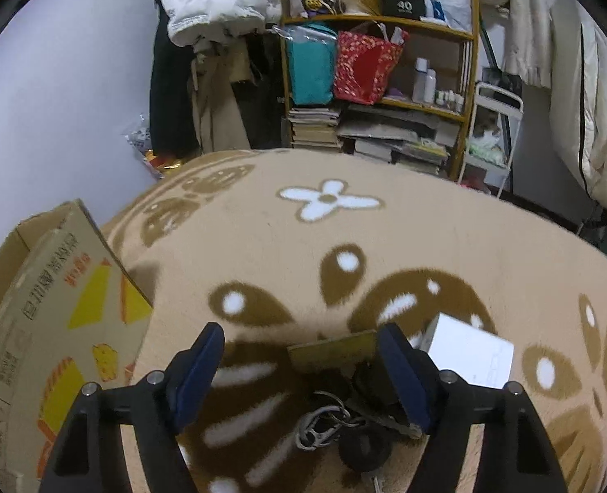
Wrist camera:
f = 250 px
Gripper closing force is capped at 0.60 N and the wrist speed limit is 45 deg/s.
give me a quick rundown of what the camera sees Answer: A two-fingered gripper is over a tan and brown patterned blanket with a white box, a cardboard carton and a small pile of dark items with a cord, and there are shelves and hanging clothes behind.
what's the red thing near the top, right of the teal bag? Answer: It's a red patterned bag sitting on the shelf.
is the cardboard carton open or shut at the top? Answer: Open at the top
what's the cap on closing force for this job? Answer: The closing force is capped at 0.60 N.
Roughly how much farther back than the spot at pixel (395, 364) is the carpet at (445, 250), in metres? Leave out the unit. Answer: 0.122
